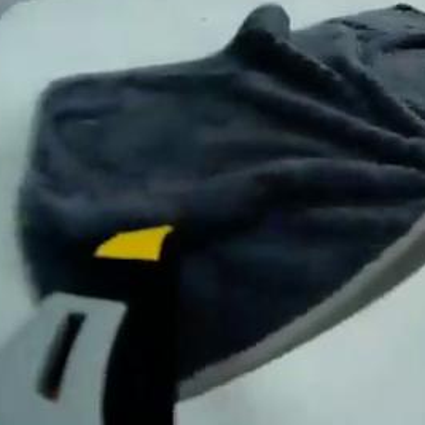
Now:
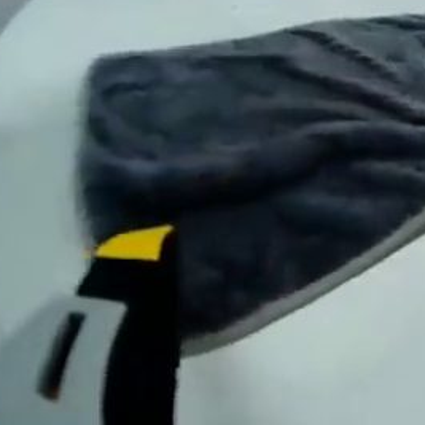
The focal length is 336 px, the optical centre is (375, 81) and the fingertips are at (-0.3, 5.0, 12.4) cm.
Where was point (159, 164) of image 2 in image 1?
[98, 206]
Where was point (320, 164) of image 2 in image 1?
[265, 211]
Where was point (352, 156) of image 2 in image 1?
[305, 199]
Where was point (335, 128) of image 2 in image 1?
[287, 166]
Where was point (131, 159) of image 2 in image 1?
[69, 199]
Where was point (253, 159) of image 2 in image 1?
[194, 203]
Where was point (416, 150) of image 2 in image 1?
[378, 188]
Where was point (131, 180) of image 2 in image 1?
[66, 224]
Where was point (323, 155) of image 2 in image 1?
[268, 199]
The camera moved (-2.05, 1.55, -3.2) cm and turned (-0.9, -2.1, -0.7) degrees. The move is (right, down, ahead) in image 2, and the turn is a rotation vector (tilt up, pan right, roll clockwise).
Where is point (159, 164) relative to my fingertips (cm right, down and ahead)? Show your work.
Same point in image 1: (98, 206)
Lens distortion: too large to triangulate
Depth: about 16.9 cm
Right of the camera: about -13.1 cm
Down from the camera: about 5.0 cm
Offset = (right, down, depth) - fingertips = (-13.1, 5.0, 16.9) - (-0.3, 5.0, 12.4) = (-12.8, 0.0, 4.5) cm
Between the fingers? no
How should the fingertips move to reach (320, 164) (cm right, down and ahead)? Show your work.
Same point in image 1: (265, 211)
Lens distortion: too large to triangulate
Depth: about 20.6 cm
Right of the camera = (x - centre x) * depth / focal length = (320 - 375) * 20.6 / 336 = -3.4 cm
Down from the camera = (y - centre y) * depth / focal length = (164 - 81) * 20.6 / 336 = 5.1 cm
Offset = (right, down, depth) - fingertips = (-3.4, 5.1, 20.6) - (-0.3, 5.0, 12.4) = (-3.1, 0.1, 8.2) cm
Between the fingers? no
